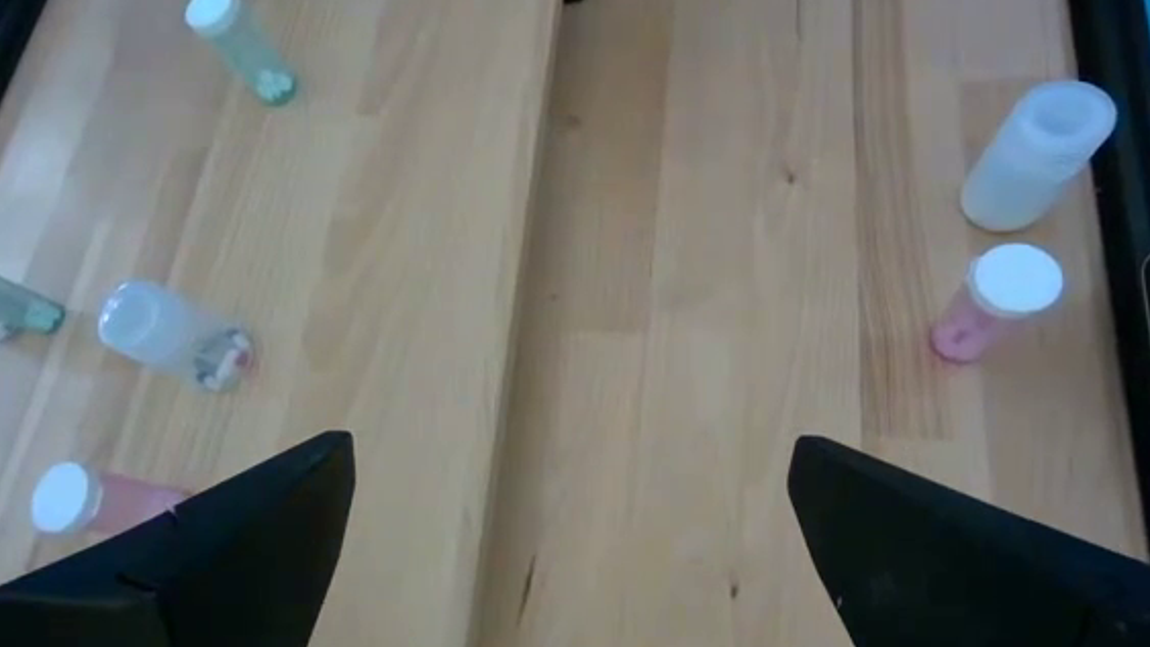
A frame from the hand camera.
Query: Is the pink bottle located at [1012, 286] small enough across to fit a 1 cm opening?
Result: no
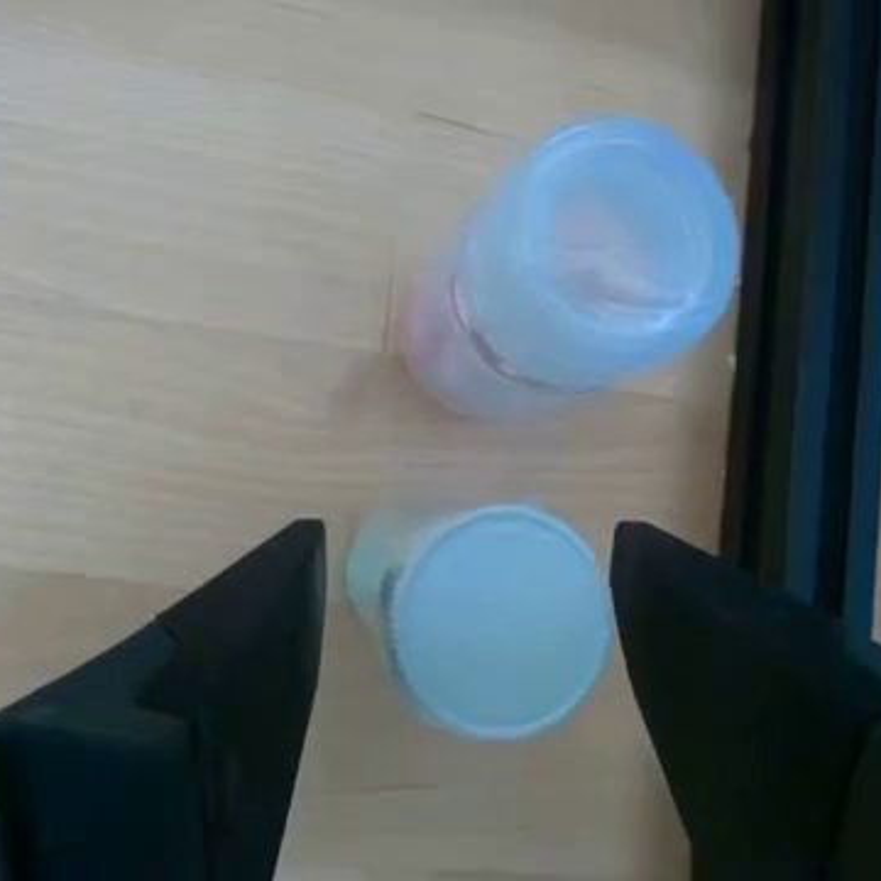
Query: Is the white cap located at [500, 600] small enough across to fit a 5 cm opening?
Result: yes
